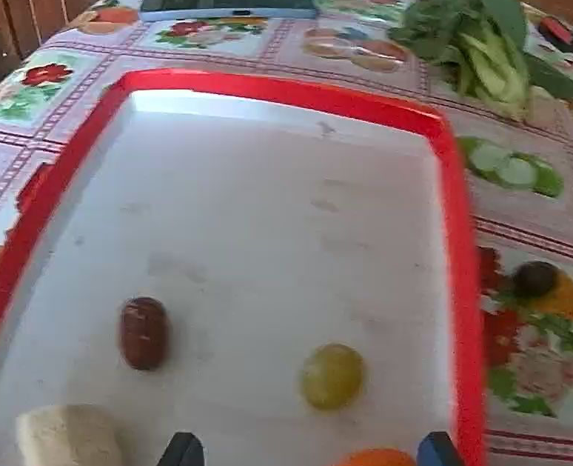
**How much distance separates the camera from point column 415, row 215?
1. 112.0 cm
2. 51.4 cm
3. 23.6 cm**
3.

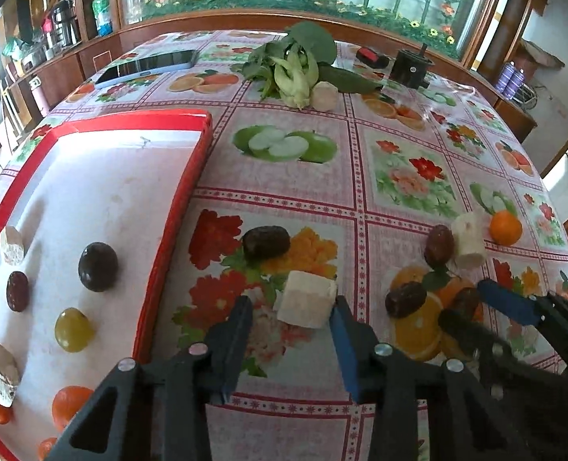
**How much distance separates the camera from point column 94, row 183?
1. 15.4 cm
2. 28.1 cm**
1.

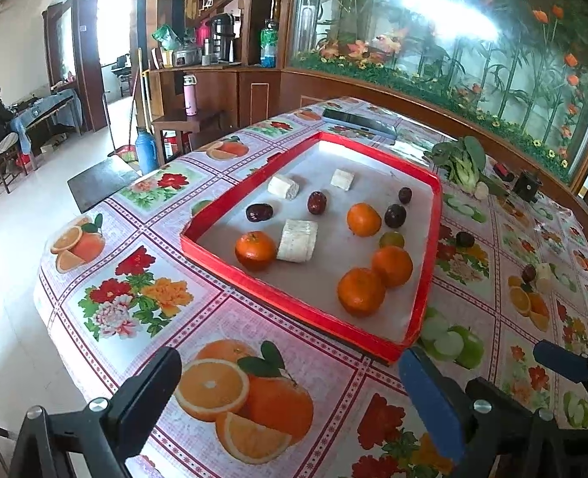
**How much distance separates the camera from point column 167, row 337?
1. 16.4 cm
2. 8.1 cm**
1.

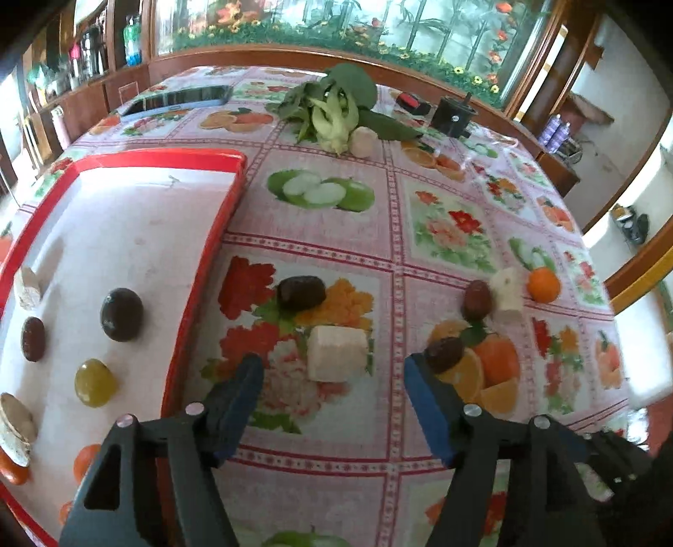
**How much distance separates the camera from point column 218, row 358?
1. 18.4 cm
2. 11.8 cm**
2.

